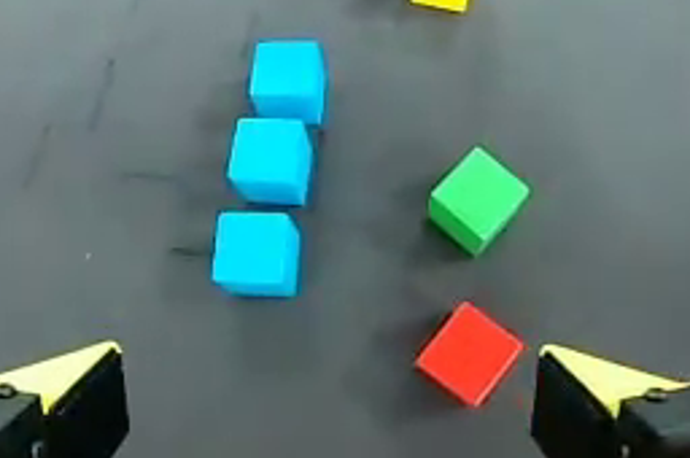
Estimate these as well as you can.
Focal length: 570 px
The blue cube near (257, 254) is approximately 3.5 centimeters in width.
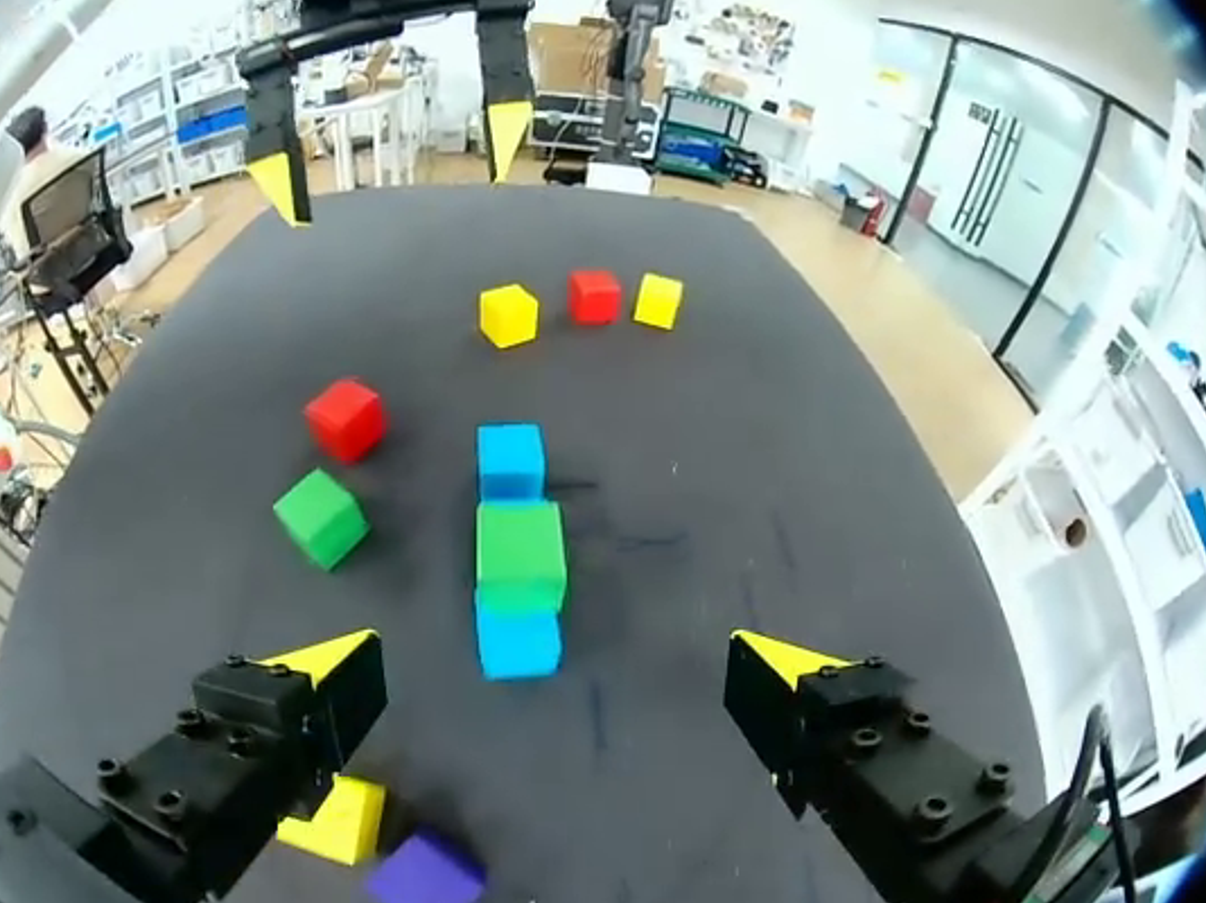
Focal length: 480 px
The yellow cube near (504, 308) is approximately 4.1 centimeters in width.
